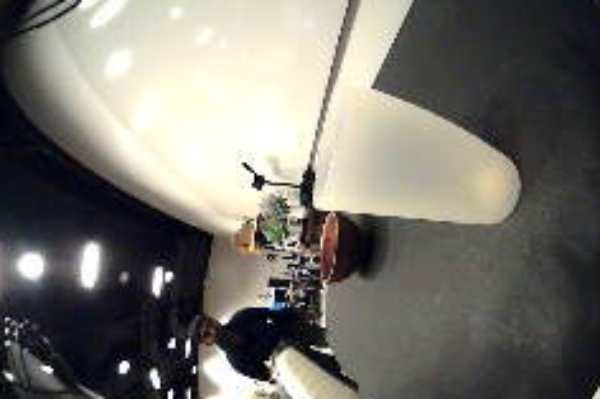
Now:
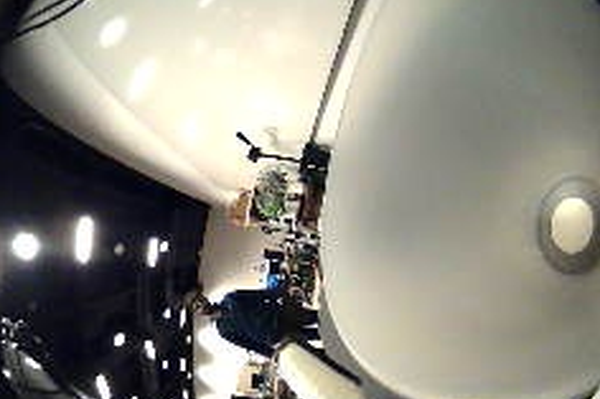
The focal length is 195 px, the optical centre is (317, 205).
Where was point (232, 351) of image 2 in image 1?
[240, 382]
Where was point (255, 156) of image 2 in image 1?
[260, 184]
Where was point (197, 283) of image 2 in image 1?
[202, 313]
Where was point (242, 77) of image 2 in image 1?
[246, 113]
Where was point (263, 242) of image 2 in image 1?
[267, 270]
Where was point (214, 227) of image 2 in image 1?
[218, 256]
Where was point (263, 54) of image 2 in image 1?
[264, 93]
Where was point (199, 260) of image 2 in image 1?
[204, 290]
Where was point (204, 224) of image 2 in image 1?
[208, 254]
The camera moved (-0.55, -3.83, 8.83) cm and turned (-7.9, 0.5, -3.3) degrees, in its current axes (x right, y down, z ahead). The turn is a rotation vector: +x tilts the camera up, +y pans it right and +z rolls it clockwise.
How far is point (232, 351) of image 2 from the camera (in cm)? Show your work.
In image 1: (240, 382)
Lens distortion: too large to triangulate
Depth ≈ 464.5 cm
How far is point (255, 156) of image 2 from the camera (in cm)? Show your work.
In image 1: (260, 184)
Lens distortion: small
With the camera's turn undone = (260, 184) rotated by (7.9, -0.5, 3.3) degrees = (259, 153)
Parallax in x = 259 - 255 = 4 px, too small to triangulate
Depth ≈ 114.7 cm
